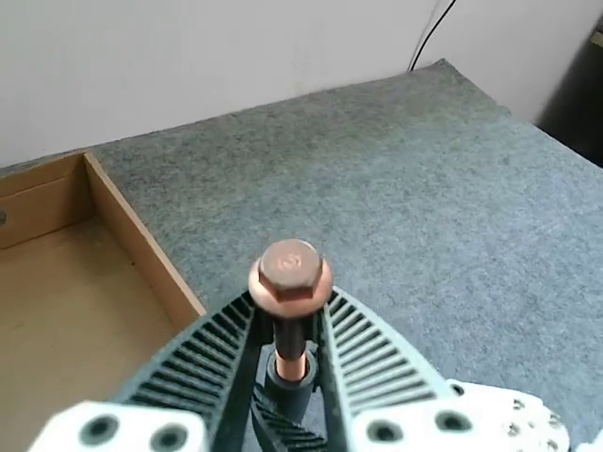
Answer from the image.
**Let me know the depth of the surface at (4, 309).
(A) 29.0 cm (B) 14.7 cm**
A

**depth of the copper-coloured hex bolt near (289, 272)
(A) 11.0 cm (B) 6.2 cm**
A

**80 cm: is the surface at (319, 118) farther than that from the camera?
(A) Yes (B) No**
B

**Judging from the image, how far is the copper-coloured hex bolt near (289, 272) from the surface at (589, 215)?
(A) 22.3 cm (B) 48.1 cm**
B

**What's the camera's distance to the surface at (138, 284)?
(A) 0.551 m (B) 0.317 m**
B

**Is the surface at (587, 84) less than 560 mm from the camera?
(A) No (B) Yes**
A

